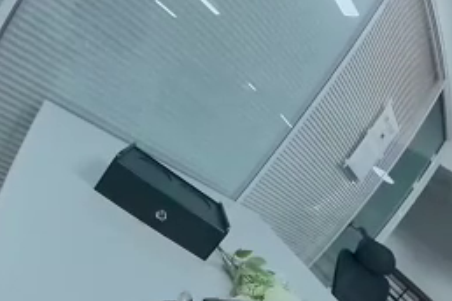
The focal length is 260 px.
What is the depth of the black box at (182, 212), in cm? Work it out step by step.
Real span ~ 23.8 cm
Edge pixels: (109, 164), (222, 239)
Span in the image = sqrt((222 - 109)**2 + (239 - 164)**2) = 136 px
Depth = focal length * real span / span in the image = 260 * 23.8 / 136 = 45.5 cm
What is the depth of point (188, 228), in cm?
46.1
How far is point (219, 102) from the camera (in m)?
0.917
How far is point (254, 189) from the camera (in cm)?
118.5
